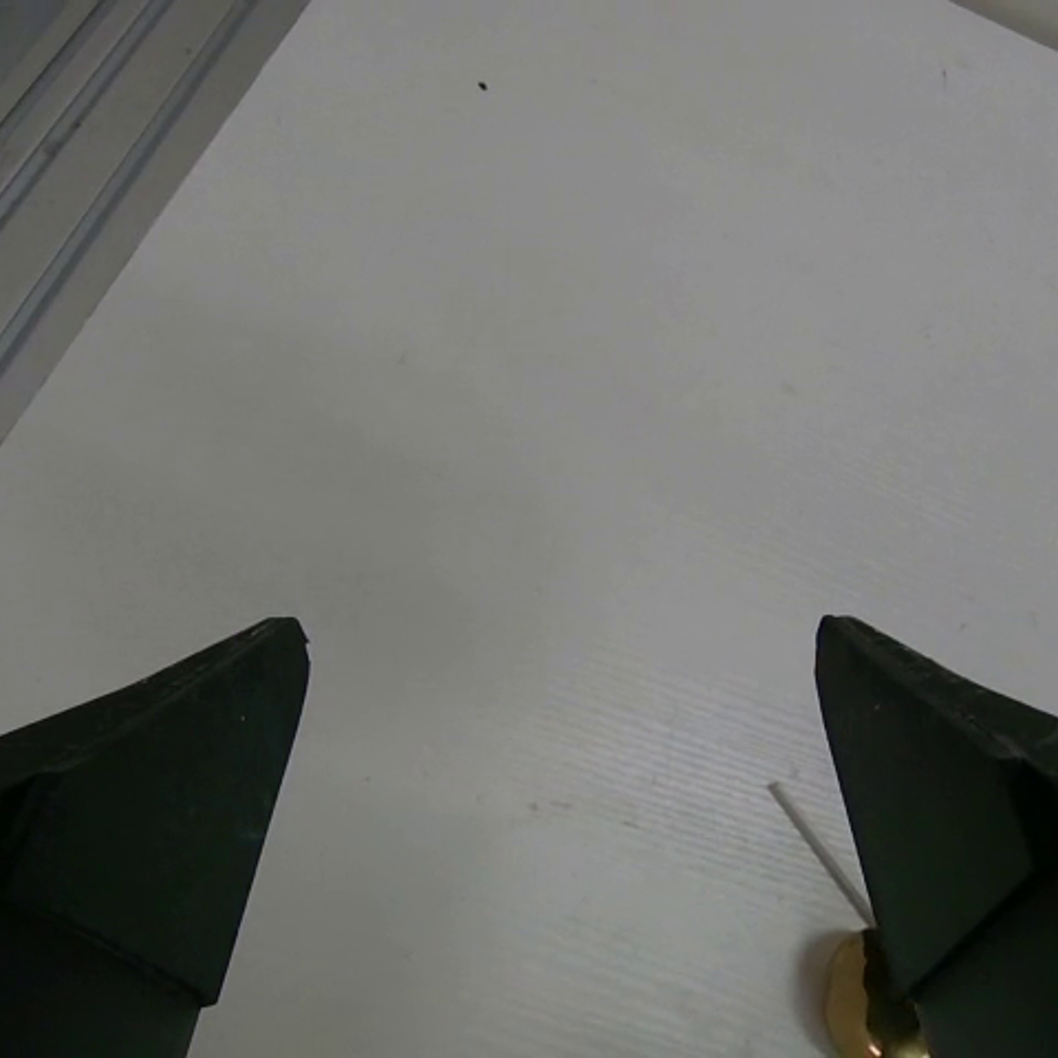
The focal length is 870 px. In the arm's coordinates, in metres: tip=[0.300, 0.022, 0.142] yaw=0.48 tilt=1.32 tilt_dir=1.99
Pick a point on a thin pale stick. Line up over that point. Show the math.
Thin pale stick: pixel (774, 787)
Where the gripper would land: (468, 767)
Offset right in the picture ≈ 0.103 m
Offset up in the picture ≈ -0.003 m
Picture right, in the arm's axes = (cos(yaw), sin(yaw)) = (cos(0.48), sin(0.48)) = (0.887, 0.462)
Picture up, in the arm's axes = (-sin(yaw), cos(yaw)) = (-0.462, 0.887)
Move = offset right × picture right + offset up × picture up = 0.103 × (0.887, 0.462) + (-0.003) × (-0.462, 0.887) = (0.093, 0.045) m
Goal = tip + move = (0.300, 0.022) + (0.093, 0.045) = (0.393, 0.067) m
Distance to move = √(0.093² + 0.045²) = 0.103 m
Lined up already (within 0.02 m)? 0.103 ≥ 0.02, so no
